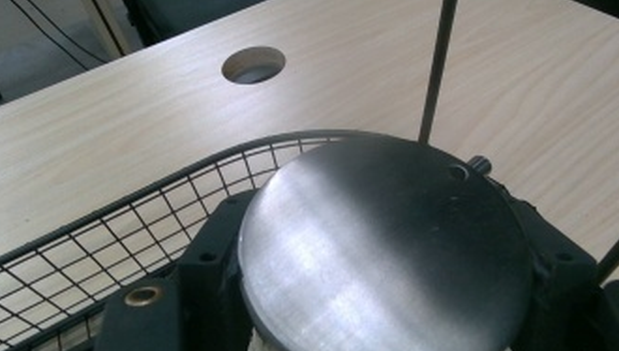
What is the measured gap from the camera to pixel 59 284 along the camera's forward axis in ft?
0.684

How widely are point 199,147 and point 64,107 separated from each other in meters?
0.123

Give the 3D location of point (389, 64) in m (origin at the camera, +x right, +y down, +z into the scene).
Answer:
(0.059, -0.081, 0.301)

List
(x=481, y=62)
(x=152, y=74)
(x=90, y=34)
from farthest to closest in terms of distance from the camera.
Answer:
(x=90, y=34), (x=152, y=74), (x=481, y=62)

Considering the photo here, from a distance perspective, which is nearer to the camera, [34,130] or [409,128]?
[409,128]

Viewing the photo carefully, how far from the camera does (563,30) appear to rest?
306 mm

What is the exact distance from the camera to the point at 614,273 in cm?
17.8

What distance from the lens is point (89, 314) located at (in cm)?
19.1

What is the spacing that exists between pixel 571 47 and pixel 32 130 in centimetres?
39.1

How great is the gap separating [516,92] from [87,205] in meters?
0.279

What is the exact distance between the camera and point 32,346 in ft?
0.605

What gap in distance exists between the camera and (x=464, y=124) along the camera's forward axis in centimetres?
25.2

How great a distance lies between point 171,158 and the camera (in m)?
0.262

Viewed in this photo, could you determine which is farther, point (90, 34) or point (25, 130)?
point (90, 34)

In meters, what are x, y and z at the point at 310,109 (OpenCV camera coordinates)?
(0.001, -0.044, 0.277)

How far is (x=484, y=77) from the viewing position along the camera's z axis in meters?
0.280

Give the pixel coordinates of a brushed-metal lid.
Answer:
(385, 250)

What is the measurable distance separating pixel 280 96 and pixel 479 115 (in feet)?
0.439
